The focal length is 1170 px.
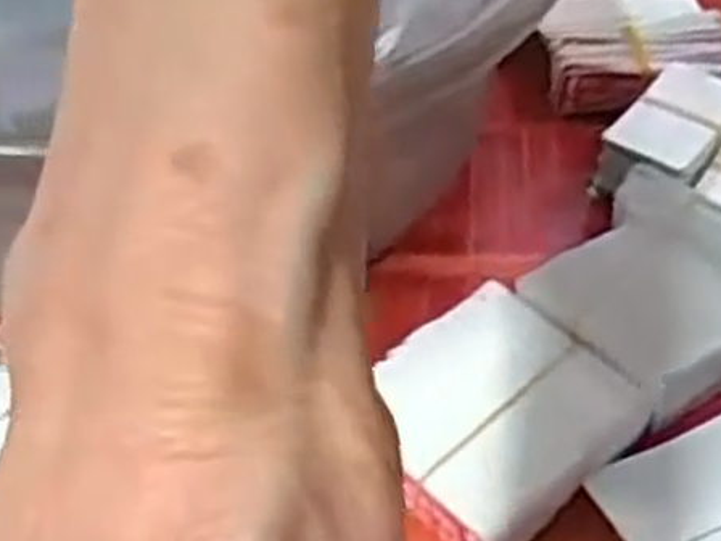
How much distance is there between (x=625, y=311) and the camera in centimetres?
34.5

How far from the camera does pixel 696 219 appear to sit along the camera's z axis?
0.366 meters

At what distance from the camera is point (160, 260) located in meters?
0.120

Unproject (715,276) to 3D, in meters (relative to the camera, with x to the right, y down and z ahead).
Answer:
(0.107, 0.002, 0.349)

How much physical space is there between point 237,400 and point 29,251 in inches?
1.48

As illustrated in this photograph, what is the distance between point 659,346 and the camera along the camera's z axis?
33.7 centimetres

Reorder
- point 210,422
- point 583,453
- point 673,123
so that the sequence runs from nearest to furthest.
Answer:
point 210,422 → point 583,453 → point 673,123

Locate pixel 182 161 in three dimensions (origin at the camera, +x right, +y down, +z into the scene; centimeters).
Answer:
(-1.8, -1.1, 12.2)

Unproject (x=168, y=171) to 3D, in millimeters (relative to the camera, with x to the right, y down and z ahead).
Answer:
(-20, -10, 122)

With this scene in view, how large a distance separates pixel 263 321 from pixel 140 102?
0.031 meters

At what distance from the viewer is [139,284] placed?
0.395 feet

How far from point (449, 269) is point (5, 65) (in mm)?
175

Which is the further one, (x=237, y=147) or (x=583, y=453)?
(x=583, y=453)

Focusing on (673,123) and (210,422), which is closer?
(210,422)

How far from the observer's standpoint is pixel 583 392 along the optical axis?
1.093 ft

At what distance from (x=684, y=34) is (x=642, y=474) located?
0.194 metres

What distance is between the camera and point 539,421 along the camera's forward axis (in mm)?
326

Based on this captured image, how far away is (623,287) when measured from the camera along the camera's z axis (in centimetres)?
34.9

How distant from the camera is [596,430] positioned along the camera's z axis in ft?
1.069

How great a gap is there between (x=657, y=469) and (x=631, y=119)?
0.132m

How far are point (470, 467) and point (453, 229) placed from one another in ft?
0.377

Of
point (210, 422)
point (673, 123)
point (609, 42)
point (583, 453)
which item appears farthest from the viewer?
point (609, 42)

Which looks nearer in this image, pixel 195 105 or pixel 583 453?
pixel 195 105
